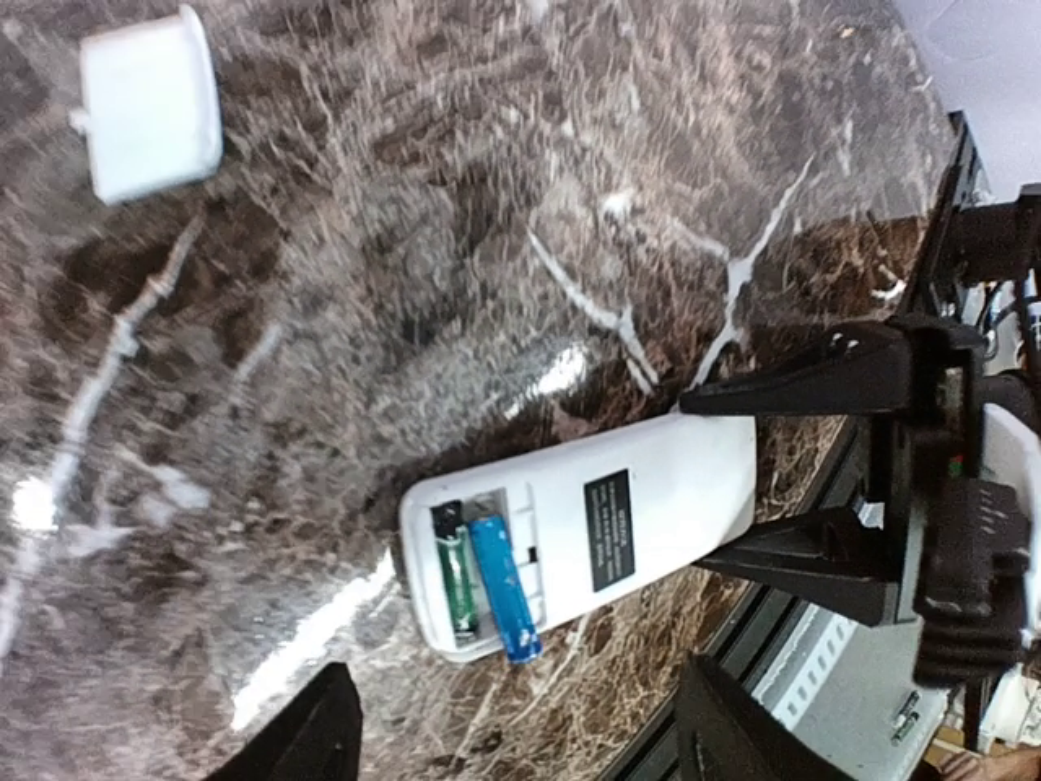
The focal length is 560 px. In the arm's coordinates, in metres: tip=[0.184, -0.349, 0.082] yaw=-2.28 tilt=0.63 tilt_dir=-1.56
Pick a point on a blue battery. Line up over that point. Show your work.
Blue battery: pixel (490, 536)
Going straight down, the gripper lands at: (417, 592)
Offset right in the picture ≈ 0.020 m
Offset up in the picture ≈ 0.015 m
Picture right, in the arm's axes = (cos(yaw), sin(yaw)) = (cos(-2.28), sin(-2.28)) = (-0.651, -0.759)
Picture up, in the arm's axes = (-sin(yaw), cos(yaw)) = (0.759, -0.651)
Move = offset right × picture right + offset up × picture up = 0.020 × (-0.651, -0.759) + 0.015 × (0.759, -0.651) = (-0.002, -0.025) m
New position = tip + move = (0.184, -0.349) + (-0.002, -0.025) = (0.182, -0.374) m
Distance to move = √((-0.002)² + (-0.025)²) = 0.025 m
Already lined up (within 0.02 m)? 0.025 ≥ 0.02, so no
